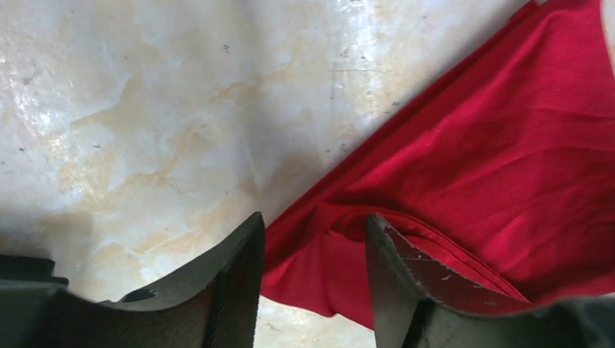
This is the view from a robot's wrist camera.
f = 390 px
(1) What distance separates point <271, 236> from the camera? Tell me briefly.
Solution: Close to 6.8 in.
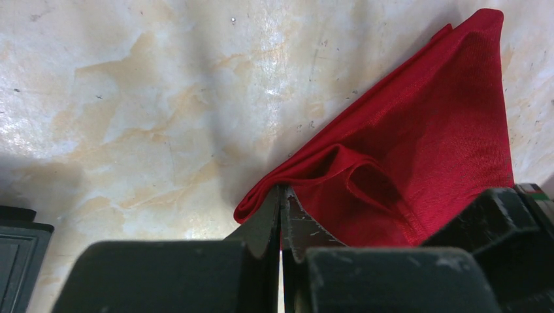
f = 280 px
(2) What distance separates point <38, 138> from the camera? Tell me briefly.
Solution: Close to 4.0 in.
